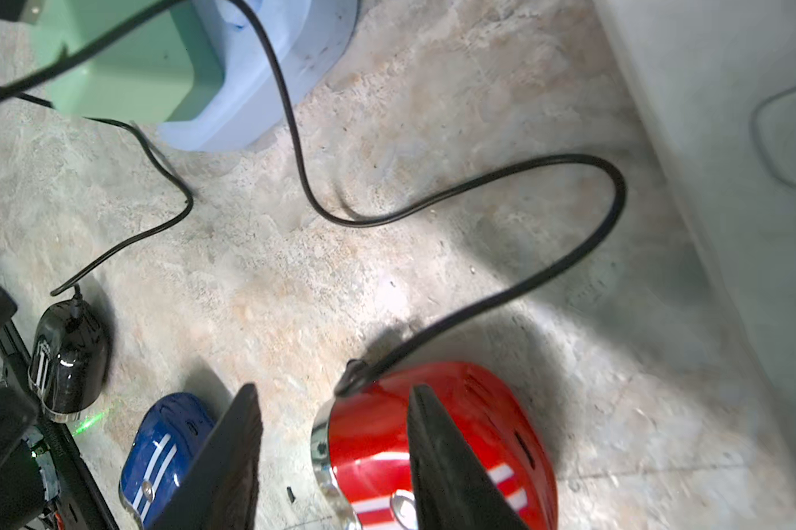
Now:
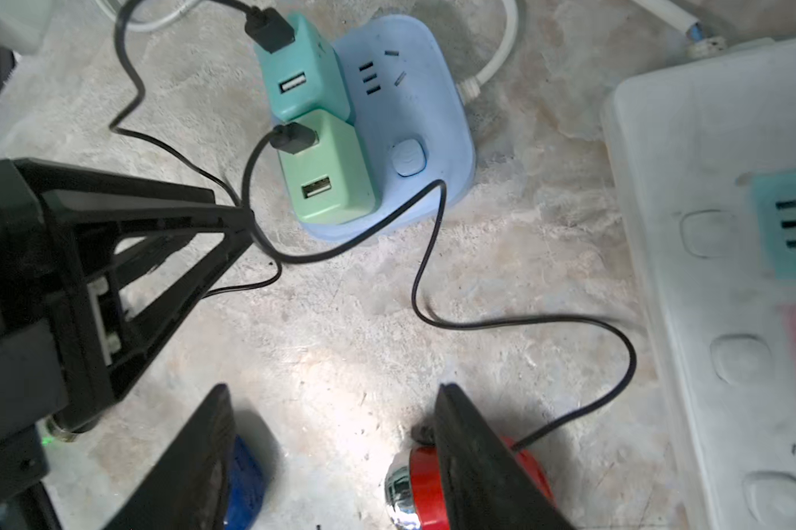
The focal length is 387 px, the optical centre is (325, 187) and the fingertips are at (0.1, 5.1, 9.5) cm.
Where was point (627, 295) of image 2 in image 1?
[614, 98]
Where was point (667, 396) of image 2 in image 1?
[700, 244]
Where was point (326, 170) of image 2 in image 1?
[62, 31]
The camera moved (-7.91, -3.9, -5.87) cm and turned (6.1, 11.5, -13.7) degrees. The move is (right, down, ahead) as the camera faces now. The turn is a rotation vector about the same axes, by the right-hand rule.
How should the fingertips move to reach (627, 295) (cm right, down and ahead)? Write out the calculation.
Match in image 1: (614, 98)
Lens distortion: small
With the camera's turn undone = (614, 98) rotated by (-6.1, -11.5, 13.7) degrees = (512, 201)
Parallax in x = 512 − 627 = -115 px
Pixels from centre = 512 − 325 = 187 px
Depth = (focal length × move right − pixels from centre × move ahead) ÷ parallax = (387 × (-7.91) − 187 × (-5.87)) ÷ (-115) = (-3061.17 − (-1097.69)) ÷ (-115) = -1963.48 ÷ (-115) = 17.1 cm
Right of the camera ≈ 13.4 cm
Down from the camera ≈ 4.5 cm
From the fingertips = (right, down, depth) − fingertips = (13.4, 4.5, 17.1) − (0.1, 5.1, 9.5) = (13.3, -0.6, 7.6) cm
Between the fingers? no
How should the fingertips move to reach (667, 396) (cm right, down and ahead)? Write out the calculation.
Match in image 1: (700, 244)
Lens distortion: small
With the camera's turn undone = (700, 244) rotated by (-6.1, -11.5, 13.7) degrees = (557, 344)
Parallax in x = 557 − 667 = -110 px
Pixels from centre = 557 − 325 = 232 px
Depth = (focal length × move right − pixels from centre × move ahead) ÷ parallax = (387 × (-7.91) − 232 × (-5.87)) ÷ (-110) = (-3061.17 − (-1361.84)) ÷ (-110) = -1699.33 ÷ (-110) = 15.4 cm
Right of the camera ≈ 13.6 cm
Down from the camera ≈ 7.8 cm
From the fingertips = (right, down, depth) − fingertips = (13.6, 7.8, 15.4) − (0.1, 5.1, 9.5) = (13.5, 2.7, 5.9) cm
Between the fingers? no
